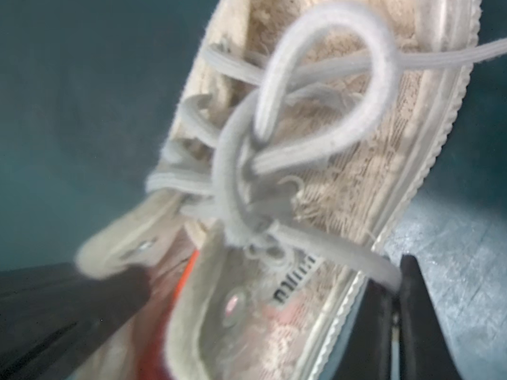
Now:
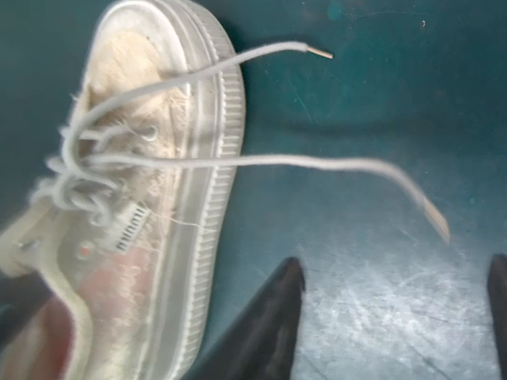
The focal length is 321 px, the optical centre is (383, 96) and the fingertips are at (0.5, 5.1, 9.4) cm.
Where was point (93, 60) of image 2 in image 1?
out of view
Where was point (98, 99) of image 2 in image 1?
[259, 2]
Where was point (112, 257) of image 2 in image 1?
[263, 310]
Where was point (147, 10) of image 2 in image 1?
out of view
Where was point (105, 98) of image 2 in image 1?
[268, 6]
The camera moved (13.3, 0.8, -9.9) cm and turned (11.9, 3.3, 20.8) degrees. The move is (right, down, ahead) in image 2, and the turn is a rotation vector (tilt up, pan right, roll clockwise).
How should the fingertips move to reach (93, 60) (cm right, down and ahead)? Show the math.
Match in image 1: out of view, so can't triangulate
Estimated depth ≈ 21.7 cm
Right of the camera ≈ -19.7 cm
Down from the camera ≈ -2.3 cm
Offset = (right, down, depth) - fingertips = (-19.7, -2.3, 21.7) - (0.5, 5.1, 9.4) = (-20.2, -7.4, 12.3) cm
Would closing now pinch that exact spot? no
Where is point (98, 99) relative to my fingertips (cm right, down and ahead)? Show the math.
Match in image 1: (259, 2)
Lens distortion: small
Corrected for the turn = (259, 2) rotated by (-11.9, -3.3, -20.8) degrees = (227, 121)
Shift in x = 227 - 98 = 129 px
Pixels from centre = 227 - 383 = -156 px
Depth = (focal length * move right - pixels from centre * move ahead) / shift = (321 * 13.3 - (-156) * (-9.9)) / 129 = (4269.3 - 1544.4) / 129 = 2724.9 / 129 = 21.1 cm
Right of the camera = (x - centre x) * depth / focal length = (98 - 383) * 21.1 / 321 = -18.7 cm
Down from the camera = (y - centre y) * depth / focal length = (99 - 96) * 21.1 / 321 = 0.2 cm
Offset = (right, down, depth) - fingertips = (-18.7, 0.2, 21.1) - (0.5, 5.1, 9.4) = (-19.2, -4.9, 11.7) cm
Would closing now pinch that exact spot? no
